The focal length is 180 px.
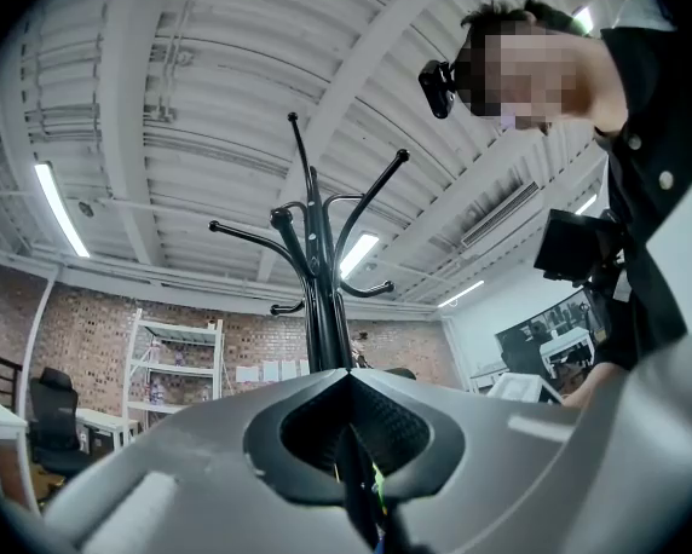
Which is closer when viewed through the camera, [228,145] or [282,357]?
[228,145]

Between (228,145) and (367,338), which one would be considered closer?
(228,145)

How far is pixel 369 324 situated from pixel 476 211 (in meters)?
2.869

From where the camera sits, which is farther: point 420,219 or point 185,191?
point 420,219

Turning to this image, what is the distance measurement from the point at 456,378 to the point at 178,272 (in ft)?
21.090

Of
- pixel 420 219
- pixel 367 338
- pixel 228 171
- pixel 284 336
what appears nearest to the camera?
pixel 228 171

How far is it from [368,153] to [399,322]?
3.704 metres

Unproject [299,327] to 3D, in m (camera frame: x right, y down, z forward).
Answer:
(-0.785, 0.849, 2.962)

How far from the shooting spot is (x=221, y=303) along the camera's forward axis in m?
2.443

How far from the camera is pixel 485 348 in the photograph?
3605 mm

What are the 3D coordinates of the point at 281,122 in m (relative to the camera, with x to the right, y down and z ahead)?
(-0.540, -1.292, 1.211)

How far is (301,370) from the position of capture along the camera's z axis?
258.4 centimetres

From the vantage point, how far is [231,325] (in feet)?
7.842

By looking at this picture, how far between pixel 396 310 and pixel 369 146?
3387 mm

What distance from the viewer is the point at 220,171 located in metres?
1.414

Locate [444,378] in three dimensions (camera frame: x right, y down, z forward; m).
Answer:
(2.527, 2.592, 3.988)

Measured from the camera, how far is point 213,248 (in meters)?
2.196

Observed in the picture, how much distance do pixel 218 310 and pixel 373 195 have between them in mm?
2961

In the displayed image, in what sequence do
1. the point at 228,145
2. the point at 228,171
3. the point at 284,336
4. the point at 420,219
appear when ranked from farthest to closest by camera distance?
the point at 284,336
the point at 420,219
the point at 228,171
the point at 228,145

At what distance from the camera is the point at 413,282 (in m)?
3.780

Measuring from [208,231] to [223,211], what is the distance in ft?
1.371

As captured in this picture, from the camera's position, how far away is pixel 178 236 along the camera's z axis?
73.79 inches

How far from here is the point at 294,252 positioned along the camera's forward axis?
0.192 metres
